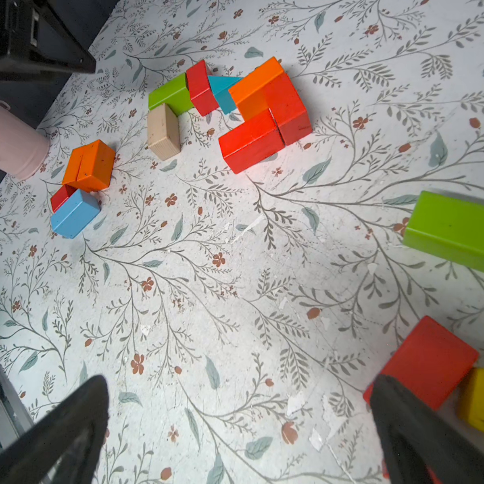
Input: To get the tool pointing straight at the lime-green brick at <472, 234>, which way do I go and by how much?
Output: 0.137 m right, then 0.016 m up
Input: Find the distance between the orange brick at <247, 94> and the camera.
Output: 0.294 m
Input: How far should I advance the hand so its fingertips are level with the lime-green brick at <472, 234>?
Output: 0.086 m
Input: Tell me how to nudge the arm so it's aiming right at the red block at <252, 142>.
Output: 0.006 m right, then 0.047 m up
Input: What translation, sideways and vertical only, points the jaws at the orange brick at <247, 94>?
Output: 0.000 m right, then 0.085 m up
